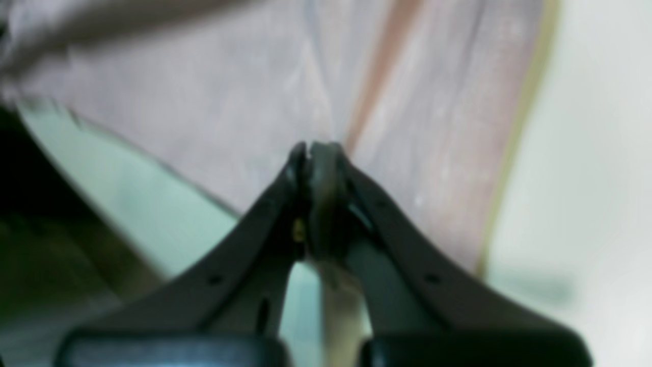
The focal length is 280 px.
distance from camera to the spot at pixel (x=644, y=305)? 7.4 centimetres, roughly.
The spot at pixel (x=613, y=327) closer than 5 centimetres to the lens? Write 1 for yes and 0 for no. 0
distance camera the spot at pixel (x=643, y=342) Approximately 7.5 centimetres.
